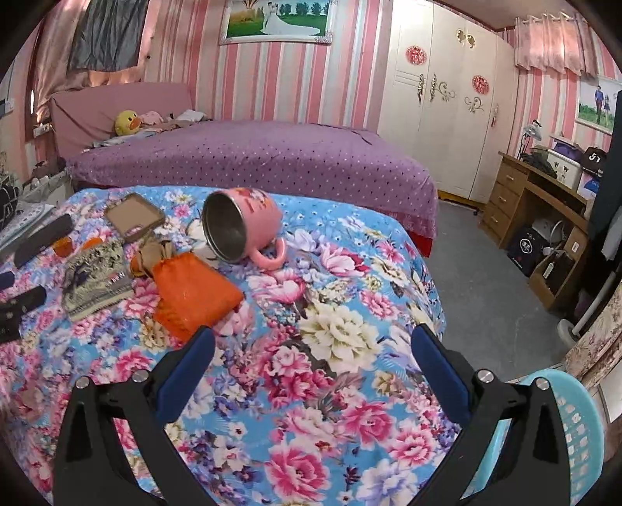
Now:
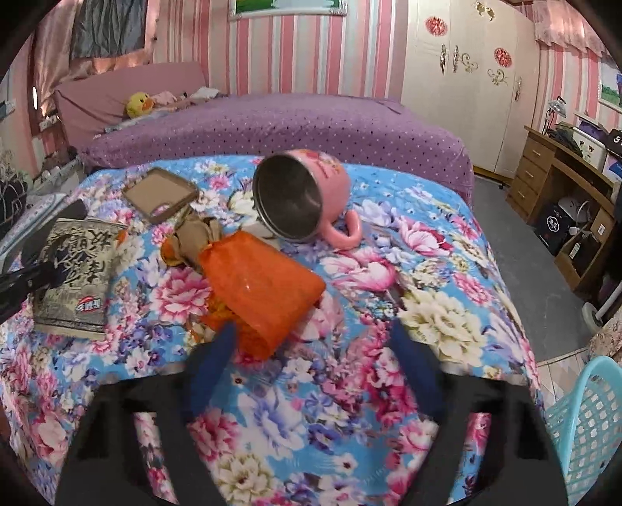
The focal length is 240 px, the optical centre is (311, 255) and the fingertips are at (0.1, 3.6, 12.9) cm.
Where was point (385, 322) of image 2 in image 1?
[287, 326]
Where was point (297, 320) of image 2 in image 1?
[219, 320]
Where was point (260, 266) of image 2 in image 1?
[197, 279]
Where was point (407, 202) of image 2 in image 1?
[336, 231]
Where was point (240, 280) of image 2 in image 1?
[181, 289]
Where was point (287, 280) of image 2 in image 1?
[215, 291]
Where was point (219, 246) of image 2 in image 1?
[169, 263]
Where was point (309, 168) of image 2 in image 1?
[237, 205]
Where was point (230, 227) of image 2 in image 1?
[184, 249]
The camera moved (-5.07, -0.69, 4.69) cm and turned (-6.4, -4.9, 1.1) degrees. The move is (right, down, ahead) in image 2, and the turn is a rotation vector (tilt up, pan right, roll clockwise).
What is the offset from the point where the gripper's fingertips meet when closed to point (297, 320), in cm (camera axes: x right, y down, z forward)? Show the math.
In image 1: (219, 320)
Lens distortion: too large to triangulate
Depth: about 13.8 cm
Right of the camera = (x - centre x) * depth / focal length = (297 - 311) * 13.8 / 240 = -0.8 cm
Down from the camera = (y - centre y) * depth / focal length = (320 - 255) * 13.8 / 240 = 3.7 cm
From the fingertips = (right, down, depth) - fingertips = (-0.8, 3.7, 13.8) - (0.1, 3.6, 12.9) = (-0.9, 0.1, 0.9) cm
If I closed now, would that point be between the fingertips? maybe
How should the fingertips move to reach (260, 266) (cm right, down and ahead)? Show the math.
In image 1: (197, 279)
Lens distortion: too large to triangulate
Depth: about 15.2 cm
Right of the camera = (x - centre x) * depth / focal length = (260 - 311) * 15.2 / 240 = -3.2 cm
Down from the camera = (y - centre y) * depth / focal length = (266 - 255) * 15.2 / 240 = 0.7 cm
From the fingertips = (right, down, depth) - fingertips = (-3.2, 0.7, 15.2) - (0.1, 3.6, 12.9) = (-3.3, -2.9, 2.3) cm
If I closed now, would that point be between the fingertips? no
